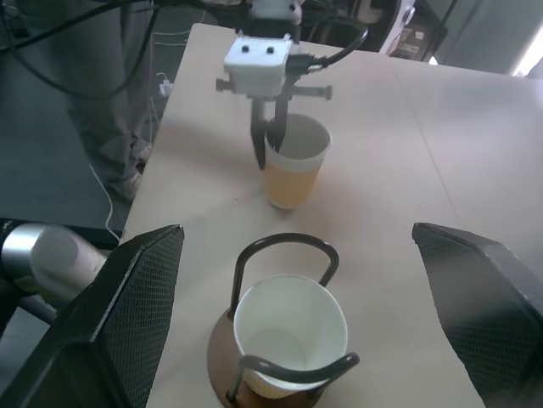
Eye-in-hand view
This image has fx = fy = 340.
Question: Tell me the distance from the camera to the tan ribbed paper cup at pixel 294,174. (in cm) Reply in plain English.
Answer: Approximately 34.8 cm.

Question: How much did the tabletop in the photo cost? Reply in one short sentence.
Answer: The photo can't tell us what the tabletop cost.

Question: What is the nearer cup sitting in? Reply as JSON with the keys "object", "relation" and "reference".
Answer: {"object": "nearer cup", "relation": "in", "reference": "holder with a brown round base and dark curved loops"}

Question: Verify: the spot at 164,301 has smaller depth from the camera than the spot at 405,71.
Answer: yes

Question: Is the spot at 169,173 at less than 60 cm from the camera?
Answer: yes

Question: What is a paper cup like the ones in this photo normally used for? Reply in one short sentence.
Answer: It is normally used for holding drinks.

